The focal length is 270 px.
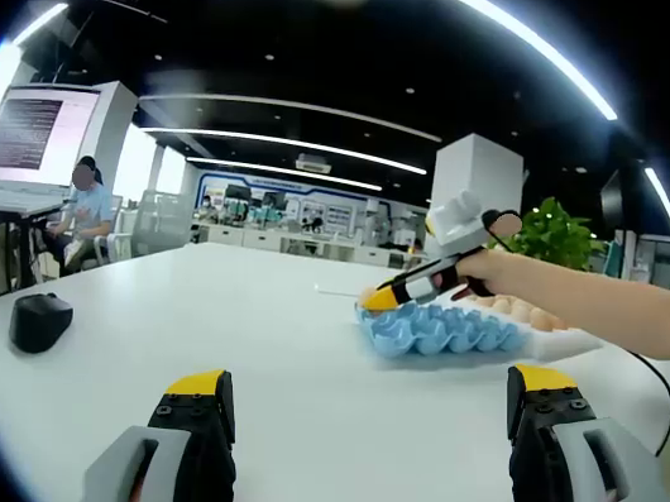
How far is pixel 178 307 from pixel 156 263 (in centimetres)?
27.6

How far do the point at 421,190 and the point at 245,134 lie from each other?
12.537 ft

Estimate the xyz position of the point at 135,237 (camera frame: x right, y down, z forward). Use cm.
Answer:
(-140.9, -9.0, 149.8)

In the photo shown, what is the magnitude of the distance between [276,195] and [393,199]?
248.5cm

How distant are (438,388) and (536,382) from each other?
0.164 meters

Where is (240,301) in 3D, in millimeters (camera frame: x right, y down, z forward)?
(-151, 80, 405)

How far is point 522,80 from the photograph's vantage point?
189.1cm

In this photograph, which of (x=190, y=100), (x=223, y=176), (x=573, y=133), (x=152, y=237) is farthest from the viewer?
(x=223, y=176)

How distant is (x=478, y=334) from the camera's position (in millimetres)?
286

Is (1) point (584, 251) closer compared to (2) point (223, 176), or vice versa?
(1) point (584, 251)

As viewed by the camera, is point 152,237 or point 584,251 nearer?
point 584,251

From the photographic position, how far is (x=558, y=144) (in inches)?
104.19

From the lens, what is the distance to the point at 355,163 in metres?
5.311

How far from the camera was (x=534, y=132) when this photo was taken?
267.7 cm

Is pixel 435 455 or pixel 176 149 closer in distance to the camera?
pixel 435 455

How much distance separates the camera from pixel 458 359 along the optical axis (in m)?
0.289

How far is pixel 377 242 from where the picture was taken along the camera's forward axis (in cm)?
344.4

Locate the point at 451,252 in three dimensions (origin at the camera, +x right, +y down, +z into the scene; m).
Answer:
(0.145, 0.002, 0.312)

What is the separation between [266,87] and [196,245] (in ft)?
10.652

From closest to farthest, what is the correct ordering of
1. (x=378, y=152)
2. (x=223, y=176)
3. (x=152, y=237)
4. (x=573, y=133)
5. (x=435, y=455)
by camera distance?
(x=435, y=455) < (x=152, y=237) < (x=573, y=133) < (x=378, y=152) < (x=223, y=176)

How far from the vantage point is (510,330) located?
12.29 inches

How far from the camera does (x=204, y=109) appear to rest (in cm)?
387.0

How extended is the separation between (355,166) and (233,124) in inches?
104.84
